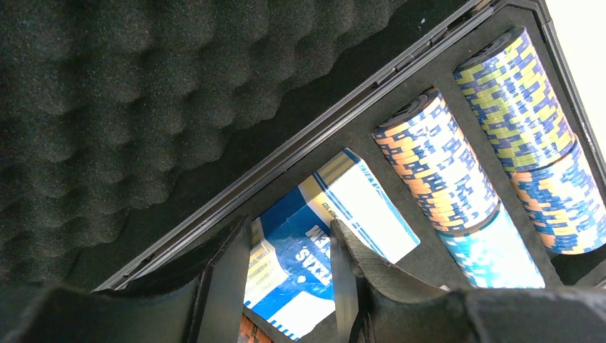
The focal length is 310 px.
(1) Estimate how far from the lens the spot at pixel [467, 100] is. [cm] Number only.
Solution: 16.0
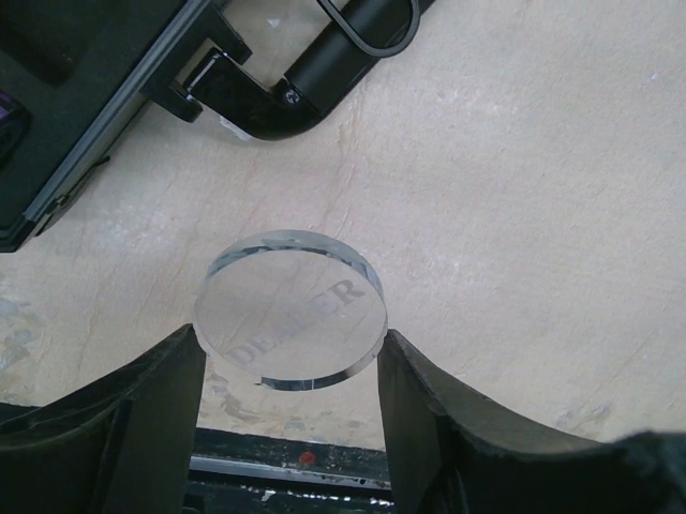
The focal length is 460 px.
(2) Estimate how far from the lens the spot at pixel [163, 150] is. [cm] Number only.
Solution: 20.5
